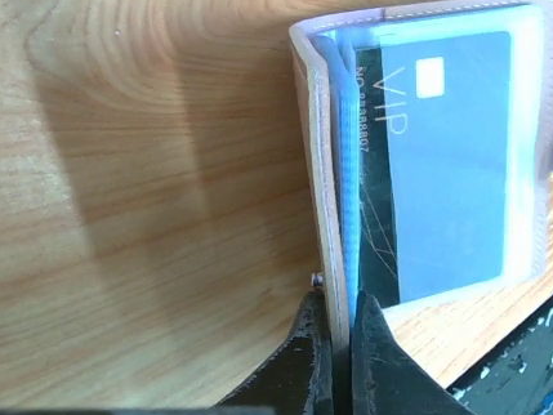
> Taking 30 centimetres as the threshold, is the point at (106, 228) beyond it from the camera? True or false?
false
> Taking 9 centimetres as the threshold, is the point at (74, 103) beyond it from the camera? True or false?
true
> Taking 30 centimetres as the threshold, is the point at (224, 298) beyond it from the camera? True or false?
false
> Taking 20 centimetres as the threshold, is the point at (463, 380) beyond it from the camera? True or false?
true
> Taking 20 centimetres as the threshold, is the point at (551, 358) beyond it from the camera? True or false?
true
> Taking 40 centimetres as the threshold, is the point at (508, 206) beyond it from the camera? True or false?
false
